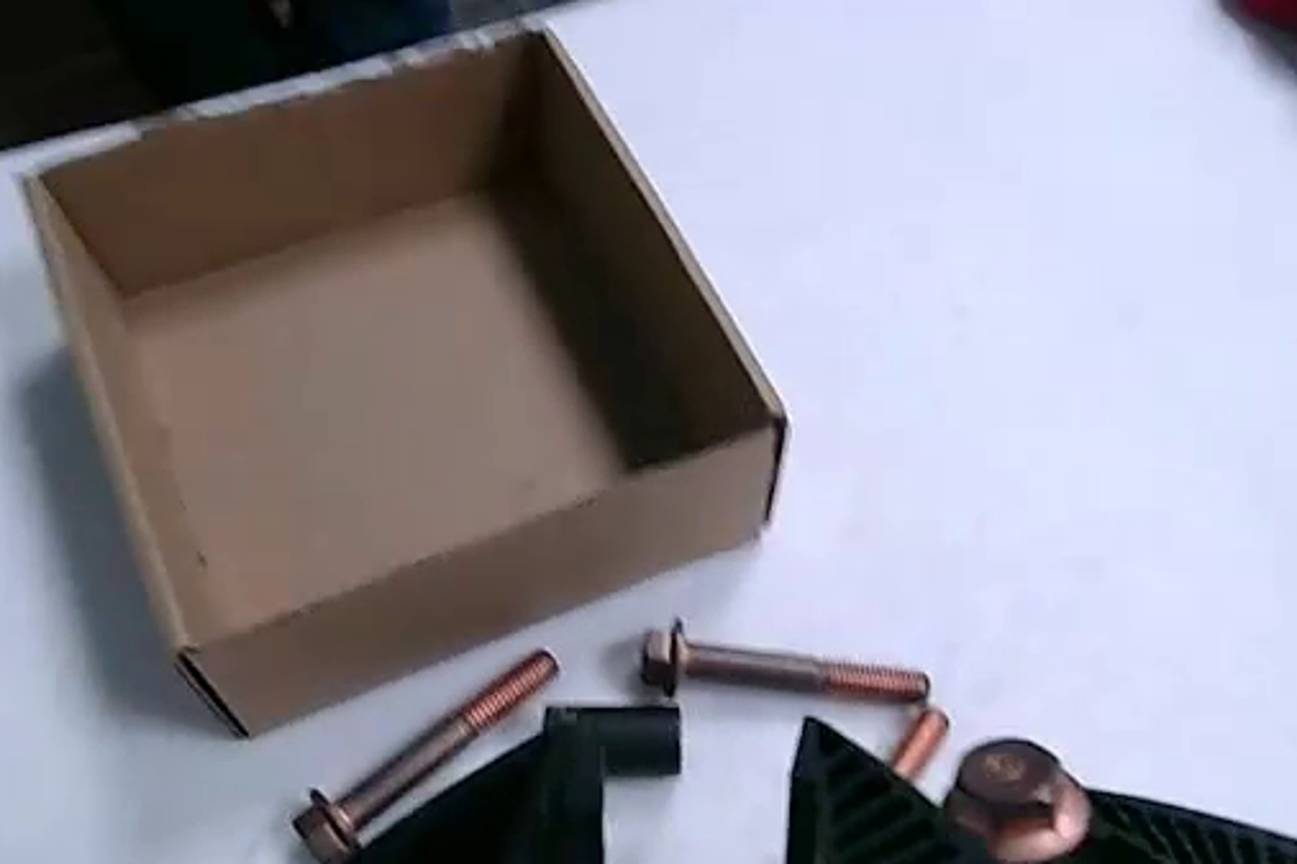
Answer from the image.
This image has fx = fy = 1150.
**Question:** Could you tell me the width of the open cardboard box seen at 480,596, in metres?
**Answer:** 0.164 m

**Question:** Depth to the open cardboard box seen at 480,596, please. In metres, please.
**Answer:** 0.305 m

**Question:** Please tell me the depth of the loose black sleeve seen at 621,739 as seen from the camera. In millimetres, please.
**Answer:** 293 mm

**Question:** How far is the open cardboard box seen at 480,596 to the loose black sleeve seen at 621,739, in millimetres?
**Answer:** 54 mm

